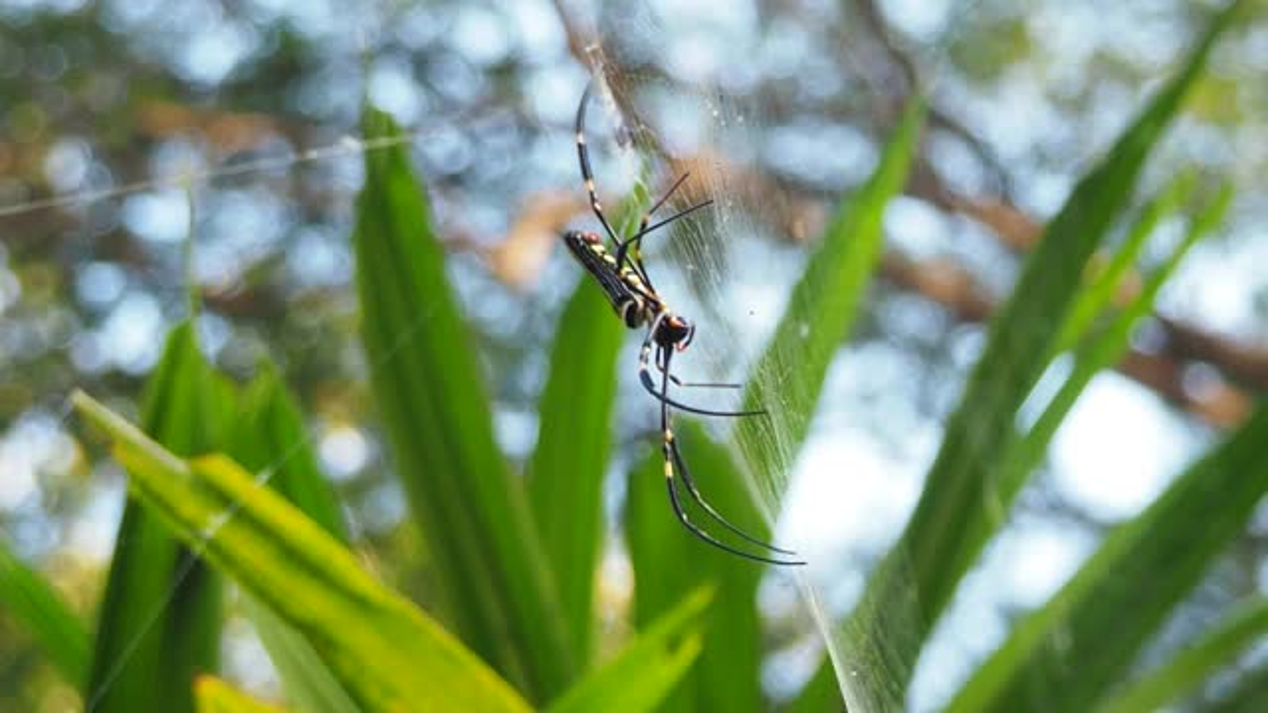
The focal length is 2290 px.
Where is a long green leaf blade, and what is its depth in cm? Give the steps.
Pixel: (448, 432)
Edge pixels: (365, 115), (535, 698)
Span in the image = √((535 − 365)² + (698 − 115)²) = 607 px
True span ≈ 26.0 cm
Depth = focal length × true span ÷ span in the image = 2290 × 26.0 ÷ 607 = 98.1 cm
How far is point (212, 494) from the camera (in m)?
0.82
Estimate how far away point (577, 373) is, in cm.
104.8
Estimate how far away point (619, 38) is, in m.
0.91
